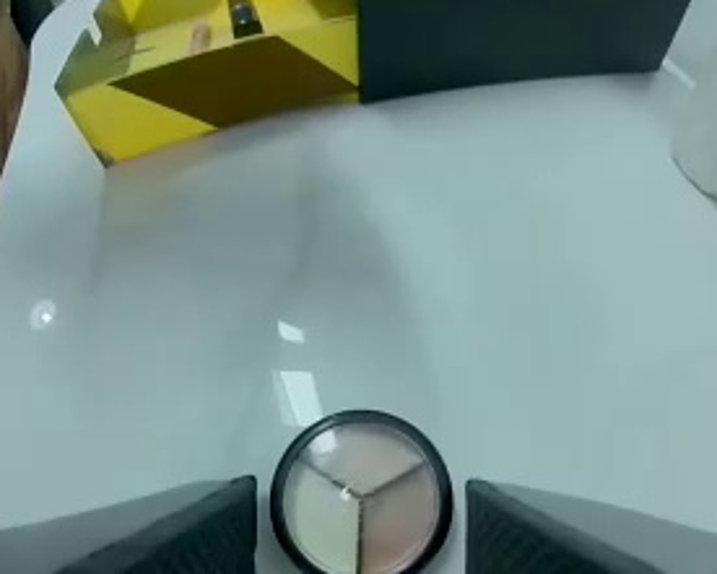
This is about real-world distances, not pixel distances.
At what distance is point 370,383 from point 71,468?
4.47 inches

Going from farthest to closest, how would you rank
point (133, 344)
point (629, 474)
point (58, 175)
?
point (58, 175)
point (133, 344)
point (629, 474)

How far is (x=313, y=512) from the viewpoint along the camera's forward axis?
0.094m

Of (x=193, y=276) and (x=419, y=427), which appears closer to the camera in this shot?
(x=419, y=427)

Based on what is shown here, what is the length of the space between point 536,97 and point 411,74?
0.274 ft

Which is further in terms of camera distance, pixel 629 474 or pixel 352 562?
pixel 629 474

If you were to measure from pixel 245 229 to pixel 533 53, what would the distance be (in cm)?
20.7

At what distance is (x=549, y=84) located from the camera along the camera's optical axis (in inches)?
9.13

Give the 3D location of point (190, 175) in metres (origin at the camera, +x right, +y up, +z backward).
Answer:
(-0.086, 0.058, -0.190)

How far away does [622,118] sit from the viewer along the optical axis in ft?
0.702

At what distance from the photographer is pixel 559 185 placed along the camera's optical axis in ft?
0.592

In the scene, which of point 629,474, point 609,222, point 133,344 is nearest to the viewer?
point 629,474

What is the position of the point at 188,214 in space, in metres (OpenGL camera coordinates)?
(-0.080, 0.035, -0.176)

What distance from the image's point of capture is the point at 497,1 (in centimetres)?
18.1

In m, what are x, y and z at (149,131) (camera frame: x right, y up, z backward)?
(-0.113, 0.085, -0.190)

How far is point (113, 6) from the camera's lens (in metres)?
0.241

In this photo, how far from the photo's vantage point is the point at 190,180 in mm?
188

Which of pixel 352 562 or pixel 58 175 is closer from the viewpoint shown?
pixel 352 562

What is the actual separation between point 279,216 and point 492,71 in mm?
164

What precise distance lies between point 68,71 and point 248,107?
3.90 inches

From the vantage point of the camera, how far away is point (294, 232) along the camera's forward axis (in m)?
0.167

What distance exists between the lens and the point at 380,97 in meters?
0.216

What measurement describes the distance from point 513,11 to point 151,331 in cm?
24.6
